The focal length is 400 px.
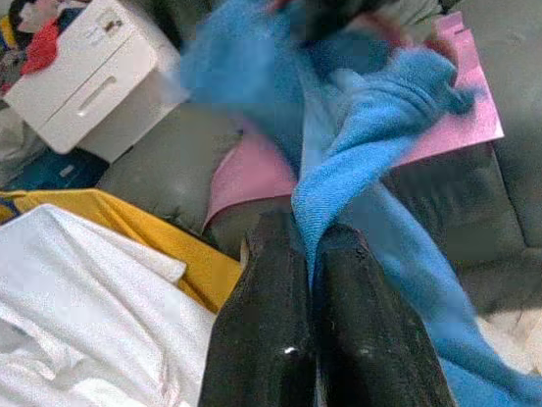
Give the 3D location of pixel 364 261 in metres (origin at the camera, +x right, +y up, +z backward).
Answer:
(0.017, -0.010, -0.070)

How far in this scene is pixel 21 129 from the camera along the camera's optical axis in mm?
1128

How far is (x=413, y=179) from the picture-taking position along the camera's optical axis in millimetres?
657

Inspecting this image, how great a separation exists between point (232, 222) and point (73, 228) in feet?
1.000

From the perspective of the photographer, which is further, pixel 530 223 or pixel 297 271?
pixel 530 223

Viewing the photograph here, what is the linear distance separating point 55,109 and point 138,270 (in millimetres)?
577

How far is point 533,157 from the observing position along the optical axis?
0.587m

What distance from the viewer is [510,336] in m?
0.788

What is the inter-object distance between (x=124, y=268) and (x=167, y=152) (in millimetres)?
364

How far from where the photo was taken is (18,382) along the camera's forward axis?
628 millimetres

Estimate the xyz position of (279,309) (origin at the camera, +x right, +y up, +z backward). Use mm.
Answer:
(1, -17, -61)

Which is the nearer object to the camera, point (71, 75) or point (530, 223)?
point (530, 223)

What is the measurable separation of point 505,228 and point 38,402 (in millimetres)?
884

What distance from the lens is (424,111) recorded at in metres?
0.100

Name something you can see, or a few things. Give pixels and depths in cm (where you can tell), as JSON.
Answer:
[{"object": "grey sofa", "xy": [538, 95], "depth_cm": 56.2}, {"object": "blue shirt", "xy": [353, 173], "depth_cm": 8.6}, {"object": "pink cloth", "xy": [451, 125]}]

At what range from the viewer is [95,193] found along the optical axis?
70.0 centimetres

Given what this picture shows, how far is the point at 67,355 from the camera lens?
25.50 inches

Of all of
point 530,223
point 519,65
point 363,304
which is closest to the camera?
point 363,304
